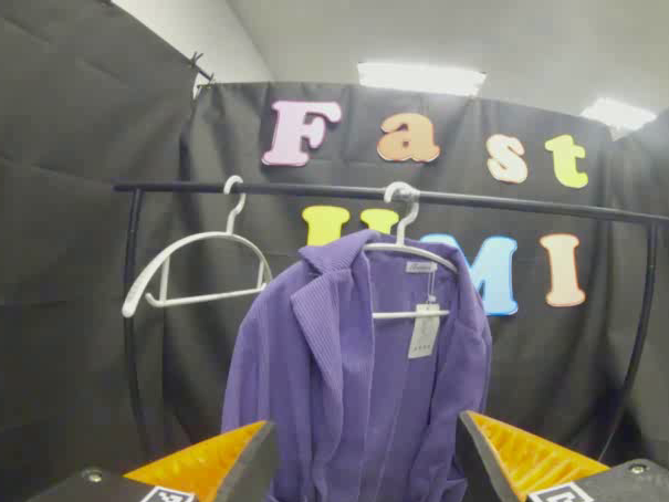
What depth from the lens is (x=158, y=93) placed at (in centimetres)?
112.3

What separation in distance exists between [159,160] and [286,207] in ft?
1.748

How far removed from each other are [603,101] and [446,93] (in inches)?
106.14

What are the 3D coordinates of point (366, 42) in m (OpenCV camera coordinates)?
(0.249, -2.105, 2.616)

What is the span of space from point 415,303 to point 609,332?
1031 mm

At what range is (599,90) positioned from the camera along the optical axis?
242.2 cm

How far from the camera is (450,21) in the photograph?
6.993 feet

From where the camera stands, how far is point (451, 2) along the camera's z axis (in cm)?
189.7

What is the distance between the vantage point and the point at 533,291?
3.701ft

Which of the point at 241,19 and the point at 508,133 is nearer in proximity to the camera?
the point at 508,133

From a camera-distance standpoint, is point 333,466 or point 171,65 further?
point 171,65

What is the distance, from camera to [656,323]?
77.5 centimetres

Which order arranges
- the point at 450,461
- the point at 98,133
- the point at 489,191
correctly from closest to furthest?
the point at 450,461 < the point at 98,133 < the point at 489,191

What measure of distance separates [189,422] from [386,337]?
1.020m

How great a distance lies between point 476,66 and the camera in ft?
8.829

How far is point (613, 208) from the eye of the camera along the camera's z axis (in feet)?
3.747

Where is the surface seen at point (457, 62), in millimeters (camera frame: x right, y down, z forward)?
(1110, -1993, 2689)
